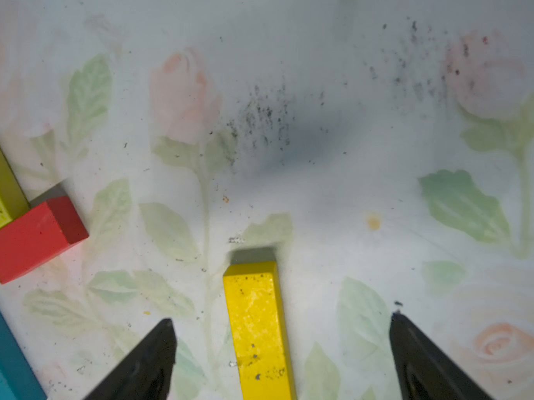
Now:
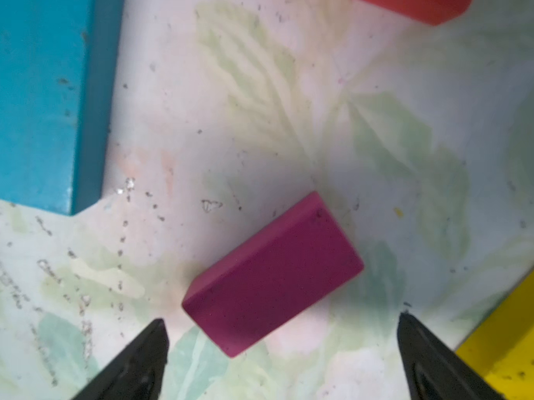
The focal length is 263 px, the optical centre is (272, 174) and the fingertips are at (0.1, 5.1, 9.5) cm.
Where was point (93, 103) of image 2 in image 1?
[11, 367]
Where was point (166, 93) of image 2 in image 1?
[35, 339]
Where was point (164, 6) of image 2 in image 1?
[14, 310]
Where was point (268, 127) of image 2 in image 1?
[73, 321]
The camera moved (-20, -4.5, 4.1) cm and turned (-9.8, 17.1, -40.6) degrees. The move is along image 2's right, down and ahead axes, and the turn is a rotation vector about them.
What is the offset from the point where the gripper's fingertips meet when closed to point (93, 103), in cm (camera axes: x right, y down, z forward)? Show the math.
Same point in image 1: (11, 367)
Lens distortion: small
Without the rotation = (11, 367) rotated by (9.8, -17.1, 40.6) degrees = (-291, 49)
Disparity in x = -291 − 93 = -384 px
Pixels from centre = -291 − 272 = -563 px
Depth = (focal length × move right − pixels from centre × move ahead) / disparity = (263 × (-20) − (-563) × 4.1) / (-384) = (-5260 − (-2308.3)) / (-384) = -2951.7 / (-384) = 7.7 cm
Right of the camera ≈ -5.3 cm
Down from the camera ≈ -1.9 cm
Offset = (right, down, depth) − fingertips = (-5.3, -1.9, 7.7) − (0.1, 5.1, 9.5) = (-5.4, -7.0, -1.8) cm
Is that point where the fingertips would close? no
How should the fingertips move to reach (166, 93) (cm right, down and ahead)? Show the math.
Same point in image 1: (35, 339)
Lens distortion: small
Without the rotation = (35, 339) rotated by (9.8, -17.1, 40.6) degrees = (-218, 44)
Disparity in x = -218 − 166 = -384 px
Pixels from centre = -218 − 272 = -490 px
Depth = (focal length × move right − pixels from centre × move ahead) / disparity = (263 × (-20) − (-490) × 4.1) / (-384) = (-5260 − (-2009)) / (-384) = -3251 / (-384) = 8.5 cm
Right of the camera ≈ -3.4 cm
Down from the camera ≈ -2.4 cm
Offset = (right, down, depth) − fingertips = (-3.4, -2.4, 8.5) − (0.1, 5.1, 9.5) = (-3.5, -7.5, -1.0) cm
Is that point where the fingertips would close? no
